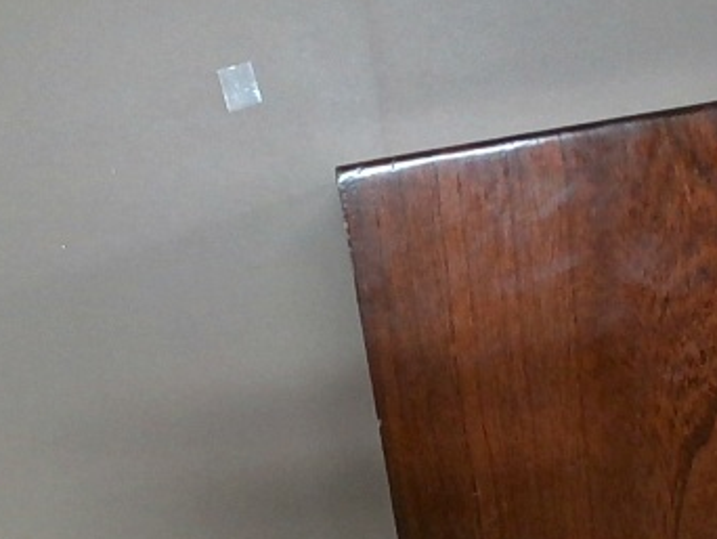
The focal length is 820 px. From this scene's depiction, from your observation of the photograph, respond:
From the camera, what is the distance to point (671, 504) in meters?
0.361

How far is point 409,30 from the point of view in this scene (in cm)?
54.6

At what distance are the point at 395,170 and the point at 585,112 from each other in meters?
0.254

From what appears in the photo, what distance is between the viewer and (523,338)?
35.4 centimetres

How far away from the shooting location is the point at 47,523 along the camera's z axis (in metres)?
0.573

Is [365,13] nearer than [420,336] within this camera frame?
No

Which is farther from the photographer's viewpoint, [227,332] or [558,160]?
[227,332]

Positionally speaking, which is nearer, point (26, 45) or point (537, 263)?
point (537, 263)

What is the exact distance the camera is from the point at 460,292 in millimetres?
352

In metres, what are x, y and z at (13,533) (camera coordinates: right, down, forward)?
(-0.249, 0.191, 0.573)

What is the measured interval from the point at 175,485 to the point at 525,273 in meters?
0.334

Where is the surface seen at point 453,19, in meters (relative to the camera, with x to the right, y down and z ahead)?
(0.063, -0.167, 0.546)

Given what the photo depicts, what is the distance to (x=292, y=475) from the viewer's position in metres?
0.571

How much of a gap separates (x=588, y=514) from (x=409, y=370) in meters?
0.101

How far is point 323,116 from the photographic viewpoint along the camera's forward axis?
21.67 inches

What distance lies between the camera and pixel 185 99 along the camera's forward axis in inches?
21.58

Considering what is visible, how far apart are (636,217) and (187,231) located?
31.3 centimetres
